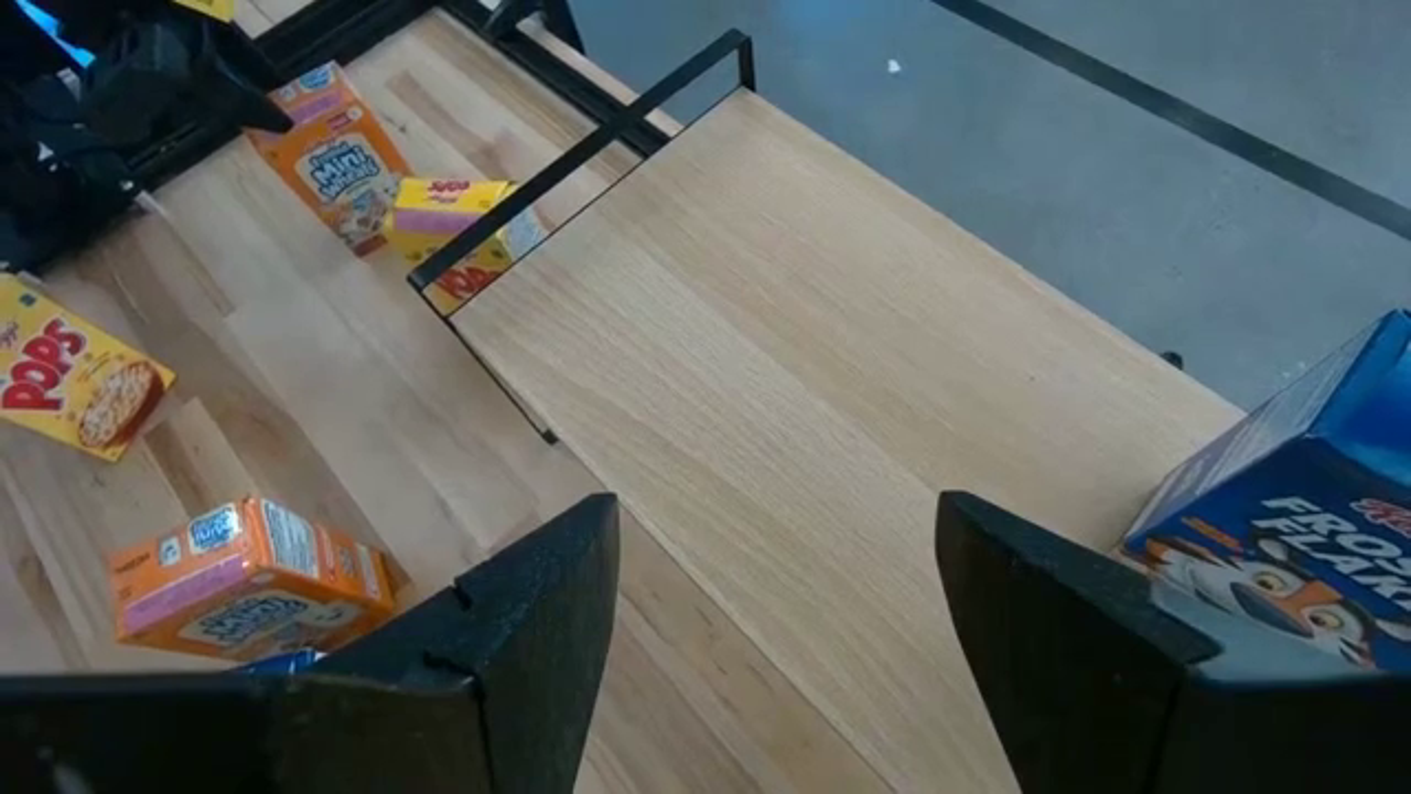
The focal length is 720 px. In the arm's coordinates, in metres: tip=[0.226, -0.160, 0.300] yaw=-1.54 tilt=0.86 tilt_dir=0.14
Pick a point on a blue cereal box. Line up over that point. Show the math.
Blue cereal box: pixel (1271, 530)
Where the gripper would land: (807, 670)
Offset right in the picture ≈ 0.119 m
Offset up in the picture ≈ 0.020 m
Picture right, in the arm's axes = (cos(yaw), sin(yaw)) = (cos(-1.54), sin(-1.54)) = (0.031, -1.000)
Picture up, in the arm's axes = (-sin(yaw), cos(yaw)) = (1.000, 0.031)
Move = offset right × picture right + offset up × picture up = 0.119 × (0.031, -1.000) + 0.020 × (1.000, 0.031) = (0.024, -0.118) m
Target = tip + move = (0.226, -0.160) + (0.024, -0.118) = (0.250, -0.278) m
Length of the move = √(0.024² + (-0.118)²) = 0.120 m
Lined up before the move (within 0.02 m)? 0.120 ≥ 0.02, so no
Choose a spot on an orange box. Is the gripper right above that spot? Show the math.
Orange box: pixel (252, 585)
Where the gripper would land: (807, 670)
Offset right in the picture ≈ -0.254 m
Offset up in the picture ≈ 0.042 m
Picture right, in the arm's axes = (cos(yaw), sin(yaw)) = (cos(-1.54), sin(-1.54)) = (0.031, -1.000)
Picture up, in the arm's axes = (-sin(yaw), cos(yaw)) = (1.000, 0.031)
Move = offset right × picture right + offset up × picture up = -0.254 × (0.031, -1.000) + 0.042 × (1.000, 0.031) = (0.034, 0.255) m
Target = tip + move = (0.226, -0.160) + (0.034, 0.255) = (0.260, 0.095) m
Length of the move = √(0.034² + 0.255²) = 0.257 m
Lined up (within 0.02 m)? 0.257 ≥ 0.02, so no
